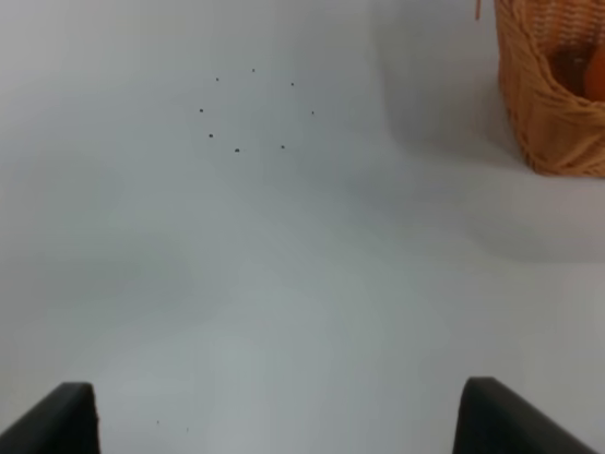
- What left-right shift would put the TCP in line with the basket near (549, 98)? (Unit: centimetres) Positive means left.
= -17.4
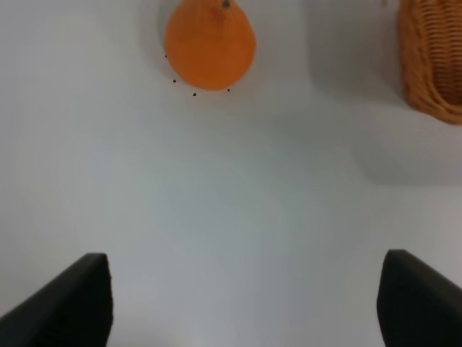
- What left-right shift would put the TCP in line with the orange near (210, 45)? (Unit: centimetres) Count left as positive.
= +2.4
